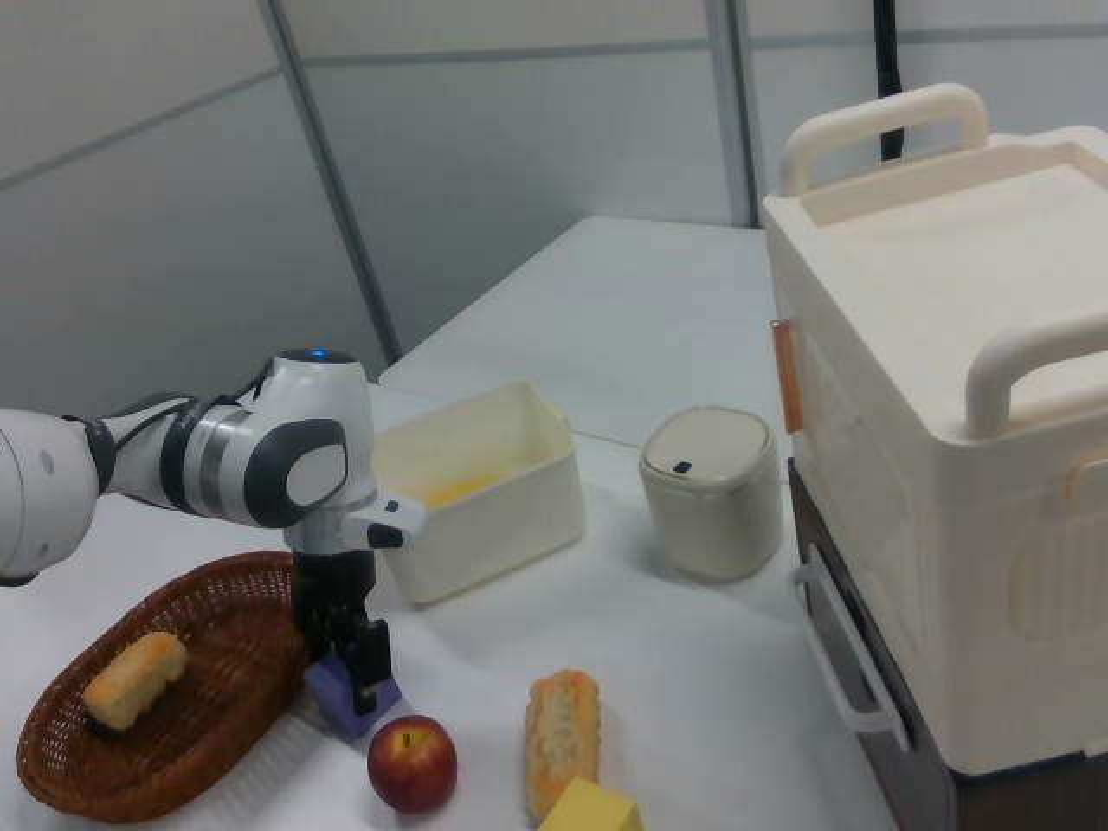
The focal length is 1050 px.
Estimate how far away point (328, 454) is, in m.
0.872
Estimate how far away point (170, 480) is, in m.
0.858
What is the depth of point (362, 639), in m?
0.953
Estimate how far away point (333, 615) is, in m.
0.993
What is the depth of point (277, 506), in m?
0.840
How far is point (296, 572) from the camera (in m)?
0.970
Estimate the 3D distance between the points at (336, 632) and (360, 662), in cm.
4.2
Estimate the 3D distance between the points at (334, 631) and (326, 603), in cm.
3.6
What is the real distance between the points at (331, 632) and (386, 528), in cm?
12.6
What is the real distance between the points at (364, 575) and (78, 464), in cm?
36.4
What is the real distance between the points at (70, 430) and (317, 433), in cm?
22.8
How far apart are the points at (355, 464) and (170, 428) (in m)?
0.160
